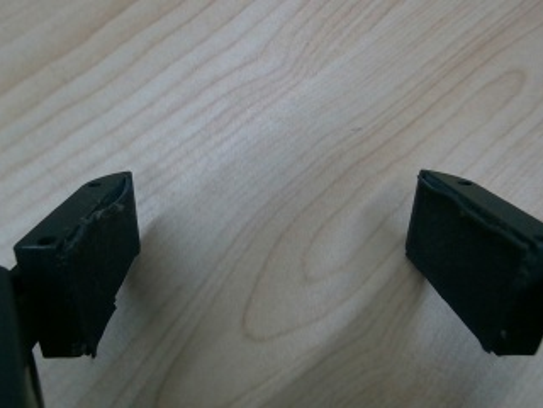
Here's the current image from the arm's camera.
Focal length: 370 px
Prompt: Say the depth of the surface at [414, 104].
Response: 12.4 centimeters.

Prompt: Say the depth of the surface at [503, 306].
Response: 6.9 centimeters.

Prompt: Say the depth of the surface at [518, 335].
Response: 7.0 centimeters.

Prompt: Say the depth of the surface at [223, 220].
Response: 10.6 centimeters.

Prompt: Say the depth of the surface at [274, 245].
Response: 10.4 centimeters.

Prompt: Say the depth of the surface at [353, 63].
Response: 13.0 centimeters.

